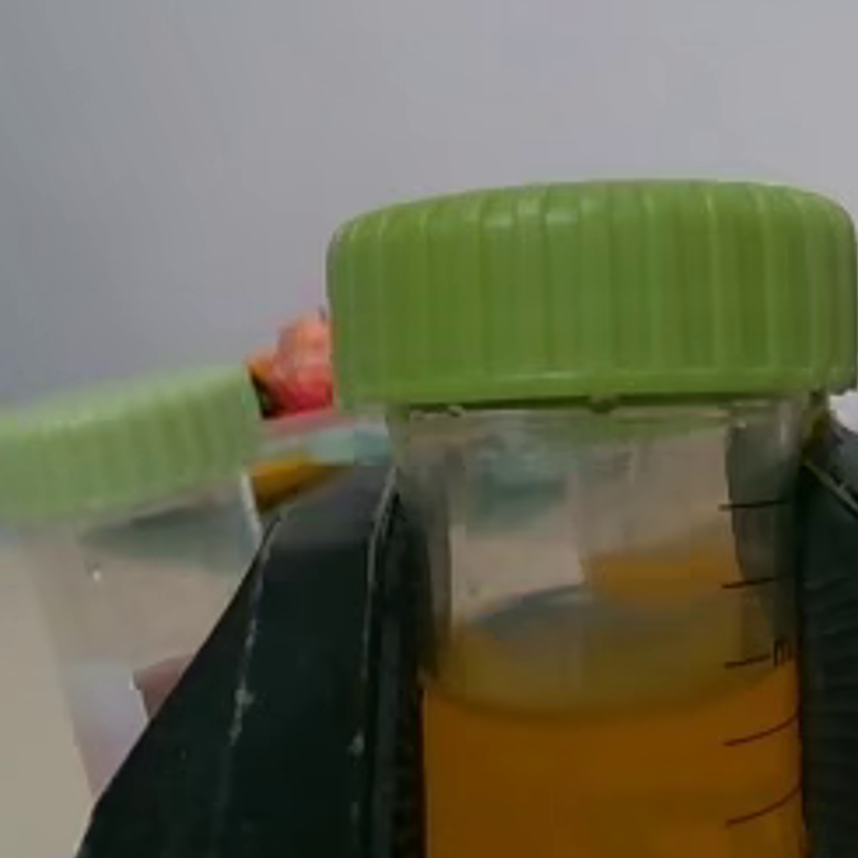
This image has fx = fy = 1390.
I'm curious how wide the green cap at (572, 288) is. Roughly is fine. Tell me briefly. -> Best guess: 0.01 m.
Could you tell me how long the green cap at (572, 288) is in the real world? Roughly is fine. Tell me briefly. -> close to 0.03 m
